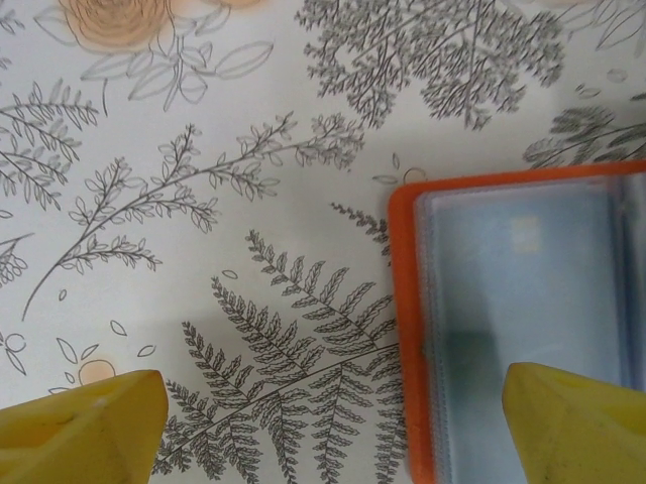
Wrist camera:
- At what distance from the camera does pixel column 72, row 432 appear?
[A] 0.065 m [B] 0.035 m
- A
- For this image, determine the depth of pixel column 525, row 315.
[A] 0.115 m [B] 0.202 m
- A
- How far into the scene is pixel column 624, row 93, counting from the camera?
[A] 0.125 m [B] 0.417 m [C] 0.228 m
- A
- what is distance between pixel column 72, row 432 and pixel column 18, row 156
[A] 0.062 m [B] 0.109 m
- B
